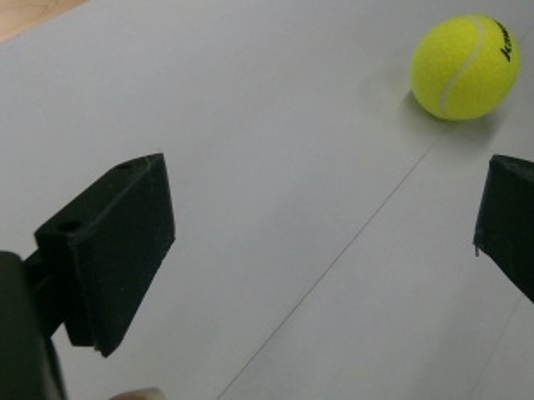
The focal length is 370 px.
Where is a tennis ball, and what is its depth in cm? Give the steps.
Location: (464, 64)
Opposite edges: (412, 68), (517, 68)
Span in the image = 517 - 412 = 105 px
Physical span ~ 6.2 cm
Depth = focal length * physical span / span in the image = 370 * 6.2 / 105 = 21.8 cm
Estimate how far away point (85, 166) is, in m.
0.228
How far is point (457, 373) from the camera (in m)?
0.183
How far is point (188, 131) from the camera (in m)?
0.249
